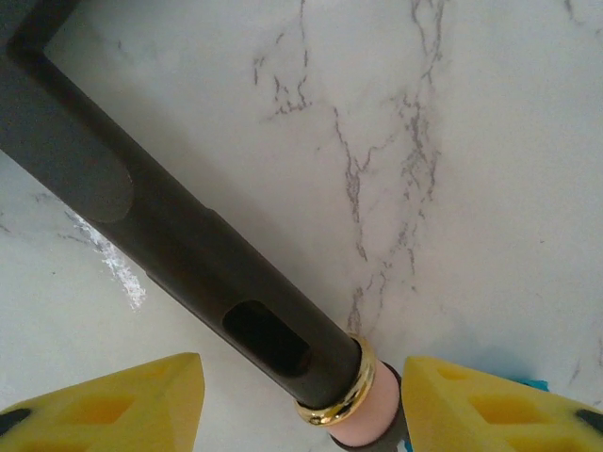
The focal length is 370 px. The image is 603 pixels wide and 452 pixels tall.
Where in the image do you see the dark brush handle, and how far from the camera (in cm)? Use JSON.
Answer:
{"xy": [189, 245], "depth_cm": 8.5}

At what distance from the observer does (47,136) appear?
0.07 metres

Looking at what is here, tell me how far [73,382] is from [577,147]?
0.18m

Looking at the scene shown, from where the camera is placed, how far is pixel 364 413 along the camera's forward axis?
0.10 meters

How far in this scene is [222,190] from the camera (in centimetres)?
10.3

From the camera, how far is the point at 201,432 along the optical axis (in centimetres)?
13.2

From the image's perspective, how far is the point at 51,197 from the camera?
3.79 inches

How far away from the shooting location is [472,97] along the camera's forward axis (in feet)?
0.34

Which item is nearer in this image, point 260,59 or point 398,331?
point 260,59

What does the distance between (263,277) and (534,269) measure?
3.93 inches

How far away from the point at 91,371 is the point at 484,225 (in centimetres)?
13.5

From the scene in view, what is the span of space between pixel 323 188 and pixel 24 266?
86 millimetres

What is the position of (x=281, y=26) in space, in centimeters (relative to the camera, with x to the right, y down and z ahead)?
(-0.5, -5.0, 9.1)

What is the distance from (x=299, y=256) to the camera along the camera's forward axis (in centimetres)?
11.4

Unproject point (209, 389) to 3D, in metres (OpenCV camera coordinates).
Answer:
(-0.031, 0.055, 0.126)

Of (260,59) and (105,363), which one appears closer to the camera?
(260,59)

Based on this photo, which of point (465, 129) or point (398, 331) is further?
point (398, 331)

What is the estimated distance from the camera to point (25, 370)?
0.370ft
